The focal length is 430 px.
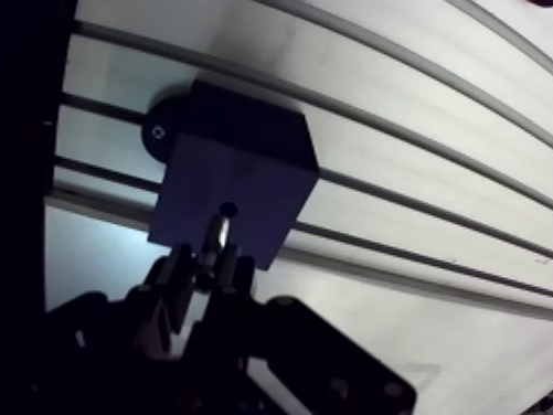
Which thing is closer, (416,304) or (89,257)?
(89,257)

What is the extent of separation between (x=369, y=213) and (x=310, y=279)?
2.99 inches

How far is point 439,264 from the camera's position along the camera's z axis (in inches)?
14.59

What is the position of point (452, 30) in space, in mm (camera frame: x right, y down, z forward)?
(110, -113, 235)

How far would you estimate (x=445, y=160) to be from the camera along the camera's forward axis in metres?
0.296

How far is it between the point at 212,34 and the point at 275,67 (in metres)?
0.043

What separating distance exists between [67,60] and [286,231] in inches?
6.77

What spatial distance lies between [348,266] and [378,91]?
15.8 centimetres

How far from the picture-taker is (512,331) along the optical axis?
0.437 m

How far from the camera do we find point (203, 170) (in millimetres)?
208

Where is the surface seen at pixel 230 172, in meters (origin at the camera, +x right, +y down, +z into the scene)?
(-0.023, -0.017, 0.210)

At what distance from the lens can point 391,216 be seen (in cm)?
32.6

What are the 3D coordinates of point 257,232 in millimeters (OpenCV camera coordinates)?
(-10, 14, 234)

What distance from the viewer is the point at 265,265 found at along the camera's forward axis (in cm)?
24.9

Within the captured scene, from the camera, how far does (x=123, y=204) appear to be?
303 mm

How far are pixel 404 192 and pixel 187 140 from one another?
0.595 feet

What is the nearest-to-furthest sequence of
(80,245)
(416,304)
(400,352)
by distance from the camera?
(80,245)
(416,304)
(400,352)

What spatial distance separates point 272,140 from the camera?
222 millimetres

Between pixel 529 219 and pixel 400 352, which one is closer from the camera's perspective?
pixel 529 219

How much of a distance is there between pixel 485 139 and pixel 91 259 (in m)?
0.320

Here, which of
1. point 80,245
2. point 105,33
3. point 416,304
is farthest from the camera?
point 416,304

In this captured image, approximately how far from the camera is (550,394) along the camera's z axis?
603 millimetres

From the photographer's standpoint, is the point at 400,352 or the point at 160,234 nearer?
the point at 160,234
